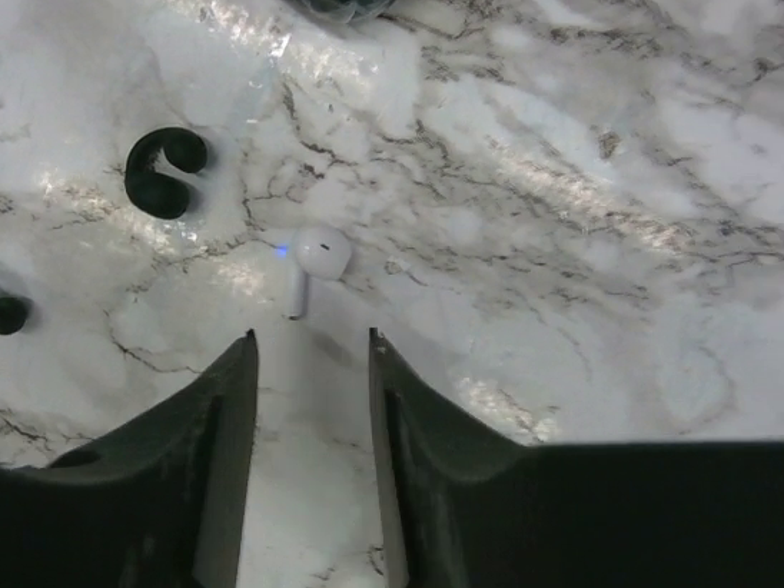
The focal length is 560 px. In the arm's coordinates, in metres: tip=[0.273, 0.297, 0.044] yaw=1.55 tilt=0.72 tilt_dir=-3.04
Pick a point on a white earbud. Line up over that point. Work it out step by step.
White earbud: at (321, 249)
Going straight down, the gripper lands at: (325, 326)
Error right in the picture ≈ -0.001 m
Error up in the picture ≈ 0.025 m
Picture right, in the arm's axes = (cos(yaw), sin(yaw)) = (cos(1.55), sin(1.55)) = (0.021, 1.000)
Picture up, in the arm's axes = (-sin(yaw), cos(yaw)) = (-1.000, 0.021)
Move = error right * picture right + error up * picture up = -0.001 * (0.021, 1.000) + 0.025 * (-1.000, 0.021) = (-0.025, 0.000) m
Goal = tip + move = (0.273, 0.297) + (-0.025, 0.000) = (0.248, 0.297) m
Distance to move = sqrt((-0.025)^2 + 0.000^2) = 0.025 m
Lined up before the move (within 0.02 m)? 0.025 >= 0.02, so no
